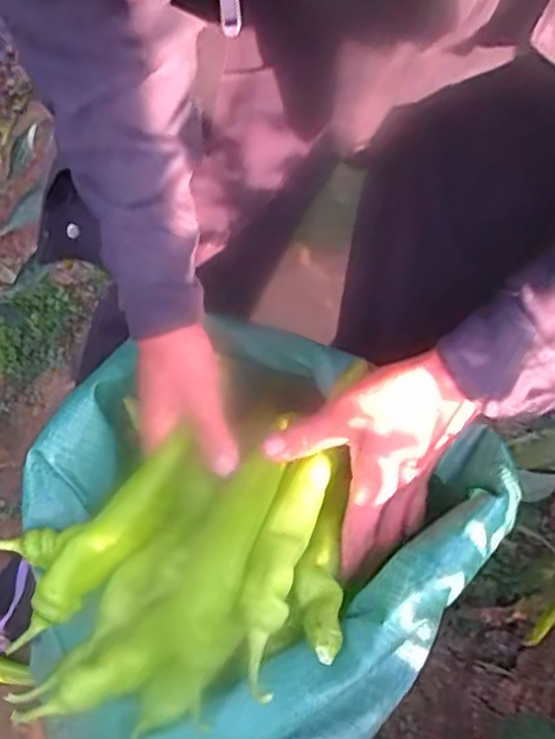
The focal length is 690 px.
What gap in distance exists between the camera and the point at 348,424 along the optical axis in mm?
495

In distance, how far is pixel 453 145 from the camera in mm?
616

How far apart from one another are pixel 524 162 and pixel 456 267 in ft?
0.268

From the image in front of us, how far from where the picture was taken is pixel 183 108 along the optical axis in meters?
0.516

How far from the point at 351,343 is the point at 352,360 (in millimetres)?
25

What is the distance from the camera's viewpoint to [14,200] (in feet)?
4.355

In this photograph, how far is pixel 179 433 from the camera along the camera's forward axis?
521 millimetres

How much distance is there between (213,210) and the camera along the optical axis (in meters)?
0.645

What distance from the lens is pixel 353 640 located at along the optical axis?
45.2 centimetres

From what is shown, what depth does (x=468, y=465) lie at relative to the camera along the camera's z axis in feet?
1.771

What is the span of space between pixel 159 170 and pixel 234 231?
0.159m

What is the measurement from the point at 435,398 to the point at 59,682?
1.035ft

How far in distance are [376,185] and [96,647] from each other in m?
0.438

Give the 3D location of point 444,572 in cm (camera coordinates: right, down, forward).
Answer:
(10.7, 13.5, 45.8)

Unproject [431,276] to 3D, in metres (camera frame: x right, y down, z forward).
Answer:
(0.117, -0.066, 0.608)

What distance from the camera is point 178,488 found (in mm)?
510

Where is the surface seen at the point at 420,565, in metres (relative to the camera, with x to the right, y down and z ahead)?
(0.093, 0.133, 0.465)
